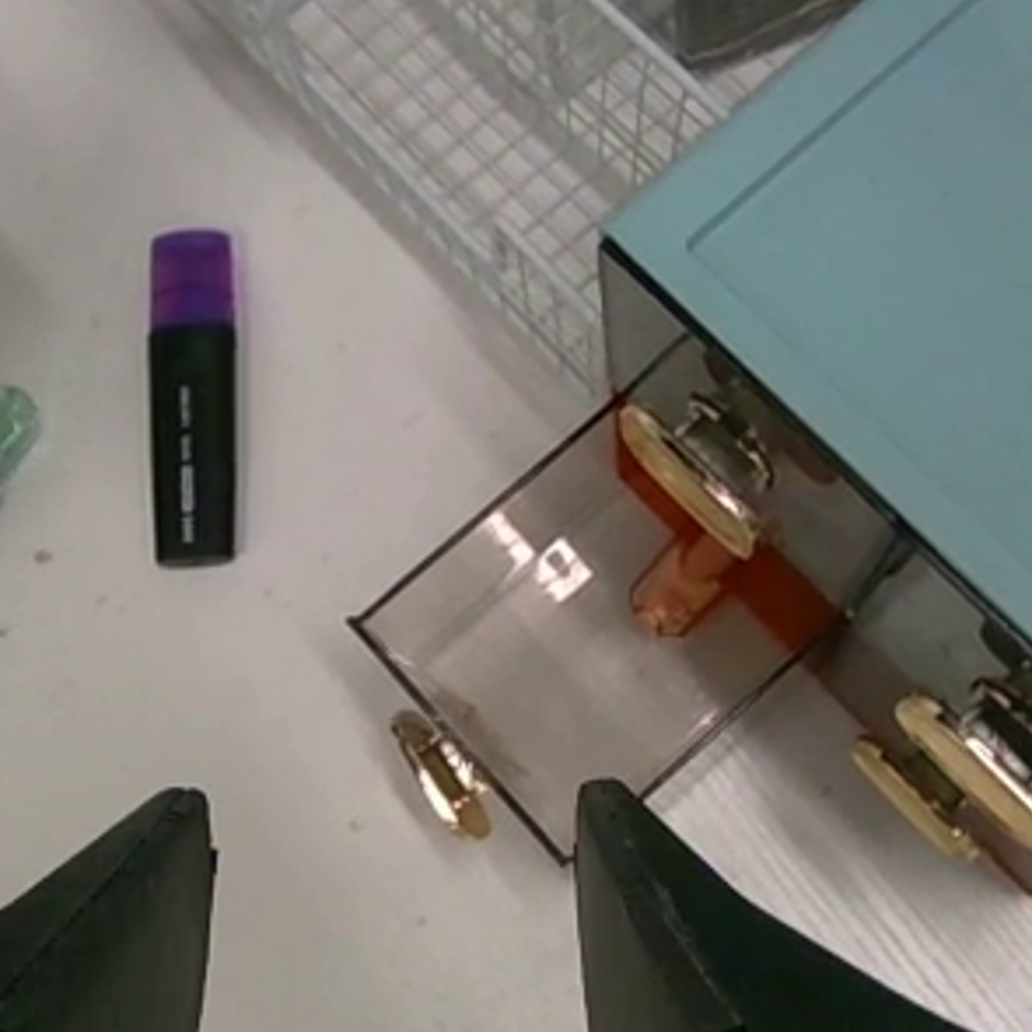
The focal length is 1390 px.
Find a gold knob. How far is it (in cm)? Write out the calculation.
Location: (446, 778)
Opposite edges: (414, 710), (478, 838)
Size in the image = √((478 − 414)² + (838 − 710)²) = 143 px
Physical size ≈ 3.8 cm
Depth = focal length × physical size / size in the image = 1390 × 3.8 / 143 = 36.9 cm
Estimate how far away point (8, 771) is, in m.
0.411
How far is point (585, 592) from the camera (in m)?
0.400
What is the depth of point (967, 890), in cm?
36.8
